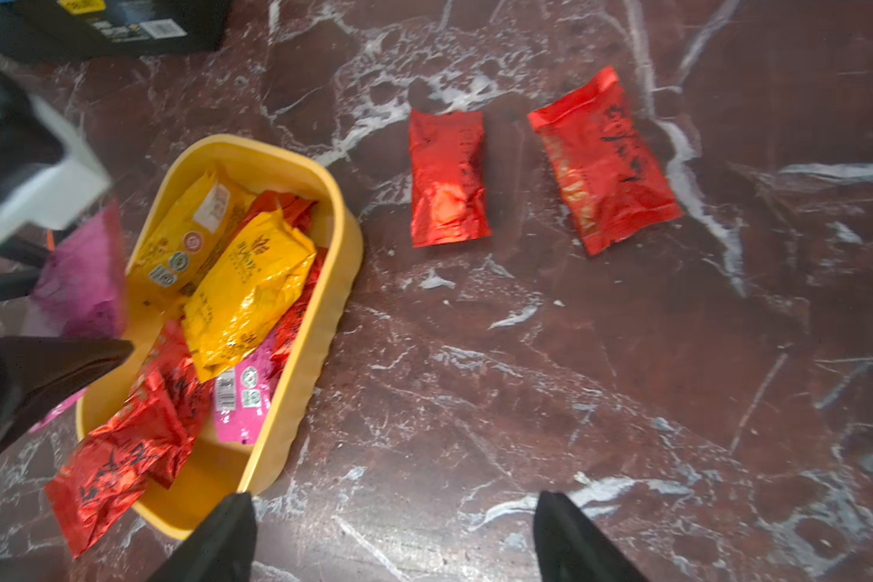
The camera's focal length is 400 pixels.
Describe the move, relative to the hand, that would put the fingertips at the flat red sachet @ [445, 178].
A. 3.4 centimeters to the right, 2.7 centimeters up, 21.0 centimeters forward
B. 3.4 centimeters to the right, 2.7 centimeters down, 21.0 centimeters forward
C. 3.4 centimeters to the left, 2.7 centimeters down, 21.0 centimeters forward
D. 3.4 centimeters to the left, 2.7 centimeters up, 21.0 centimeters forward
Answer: A
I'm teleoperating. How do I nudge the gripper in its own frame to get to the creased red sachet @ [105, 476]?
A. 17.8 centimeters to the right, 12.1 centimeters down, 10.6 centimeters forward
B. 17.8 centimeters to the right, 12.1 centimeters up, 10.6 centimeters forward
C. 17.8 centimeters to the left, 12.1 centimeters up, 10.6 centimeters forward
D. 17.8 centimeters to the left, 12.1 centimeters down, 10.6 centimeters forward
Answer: D
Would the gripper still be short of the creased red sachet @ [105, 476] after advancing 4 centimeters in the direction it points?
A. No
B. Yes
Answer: B
